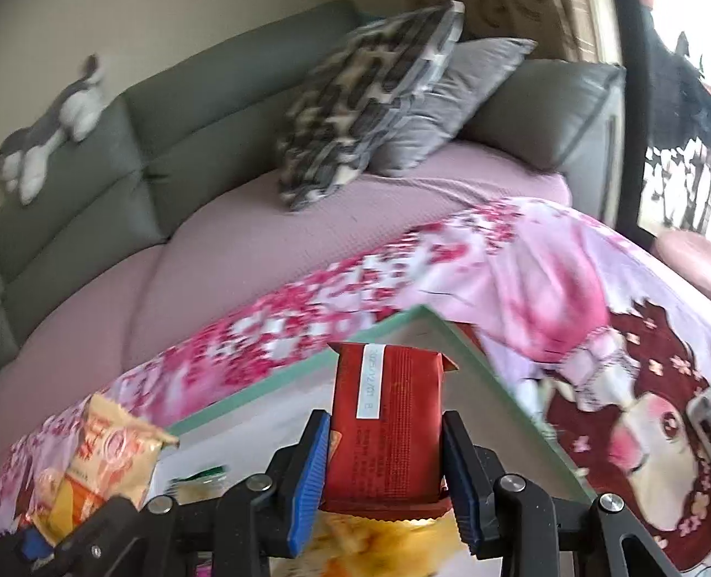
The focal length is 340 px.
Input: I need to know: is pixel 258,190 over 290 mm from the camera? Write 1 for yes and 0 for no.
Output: 1
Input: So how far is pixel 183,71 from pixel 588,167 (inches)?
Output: 43.0 in
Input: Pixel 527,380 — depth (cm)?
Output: 21.2 cm
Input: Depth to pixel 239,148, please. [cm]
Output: 82.9 cm
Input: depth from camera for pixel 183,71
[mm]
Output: 785 mm
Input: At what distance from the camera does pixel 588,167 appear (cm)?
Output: 50.4 cm
